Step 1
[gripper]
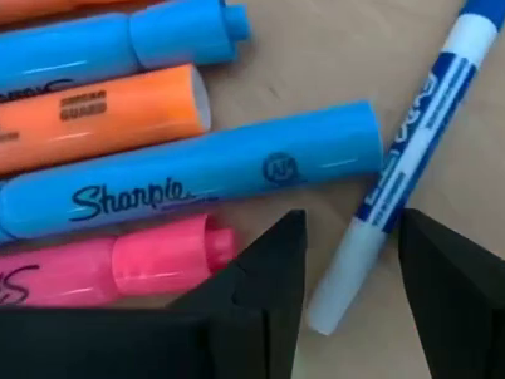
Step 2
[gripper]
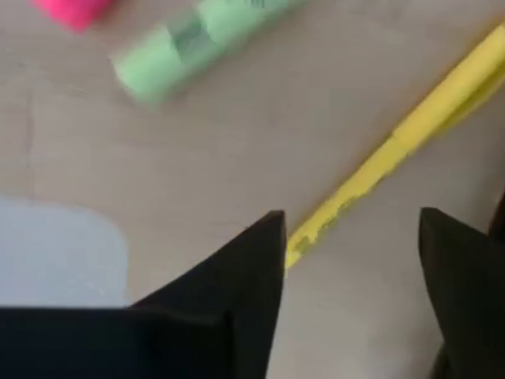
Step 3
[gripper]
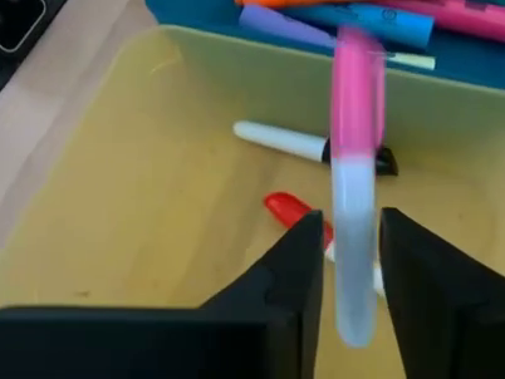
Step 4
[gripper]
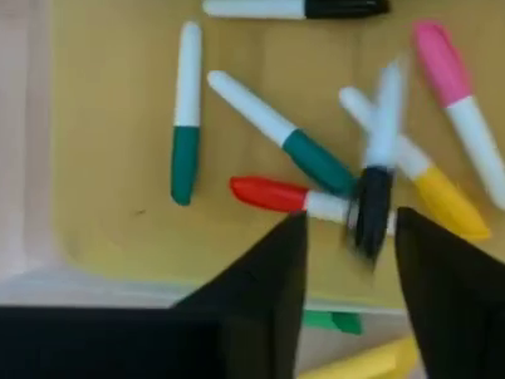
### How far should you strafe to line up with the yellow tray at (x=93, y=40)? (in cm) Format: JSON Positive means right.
{"right_cm": -12.5}

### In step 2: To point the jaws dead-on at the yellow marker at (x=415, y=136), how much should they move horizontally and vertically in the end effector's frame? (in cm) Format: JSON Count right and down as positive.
{"right_cm": 2.7, "down_cm": -1.1}

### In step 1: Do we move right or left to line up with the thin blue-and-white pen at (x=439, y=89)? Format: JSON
{"estimate": "right"}

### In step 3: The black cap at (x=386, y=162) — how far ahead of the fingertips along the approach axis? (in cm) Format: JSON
{"estimate_cm": 9.1}

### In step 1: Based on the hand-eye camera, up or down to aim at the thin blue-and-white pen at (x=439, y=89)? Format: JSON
{"estimate": "up"}

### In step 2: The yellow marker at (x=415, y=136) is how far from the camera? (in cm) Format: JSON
{"estimate_cm": 14.5}

